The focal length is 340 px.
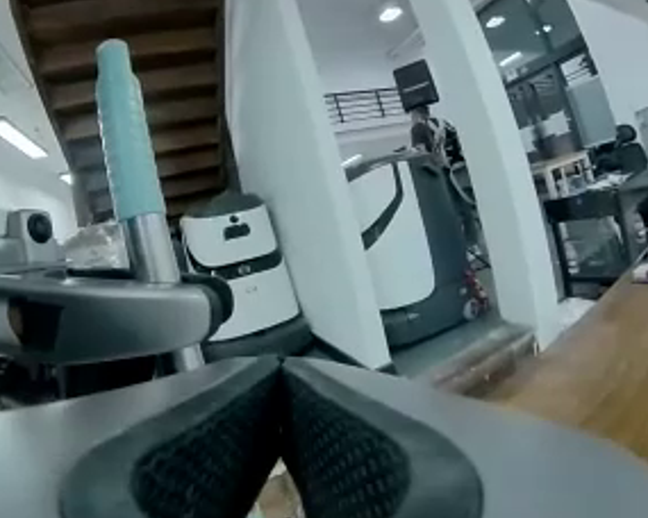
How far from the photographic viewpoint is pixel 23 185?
3009mm

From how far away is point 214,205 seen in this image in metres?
1.950

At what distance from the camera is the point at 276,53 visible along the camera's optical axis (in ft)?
4.932

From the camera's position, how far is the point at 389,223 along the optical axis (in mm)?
1825

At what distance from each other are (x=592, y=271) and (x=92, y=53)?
3.407 meters

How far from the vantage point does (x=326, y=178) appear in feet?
4.722

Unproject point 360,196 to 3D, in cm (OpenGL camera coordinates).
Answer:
(20.0, 33.3, -182.9)

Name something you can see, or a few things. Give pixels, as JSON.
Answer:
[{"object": "mop handle", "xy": [126, 132]}]

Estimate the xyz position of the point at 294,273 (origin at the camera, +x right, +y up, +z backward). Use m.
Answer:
(-0.187, -0.097, -2.211)

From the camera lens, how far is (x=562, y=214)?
6.180ft

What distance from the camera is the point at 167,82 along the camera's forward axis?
75.71 inches

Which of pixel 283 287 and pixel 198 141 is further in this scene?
pixel 198 141

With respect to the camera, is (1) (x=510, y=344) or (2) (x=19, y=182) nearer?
(1) (x=510, y=344)

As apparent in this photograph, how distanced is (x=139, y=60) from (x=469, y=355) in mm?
2501

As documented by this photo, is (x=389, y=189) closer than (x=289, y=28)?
No

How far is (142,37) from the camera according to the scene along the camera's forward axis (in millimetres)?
1638

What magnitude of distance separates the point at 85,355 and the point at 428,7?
2.108m

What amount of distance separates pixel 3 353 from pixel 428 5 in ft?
7.003
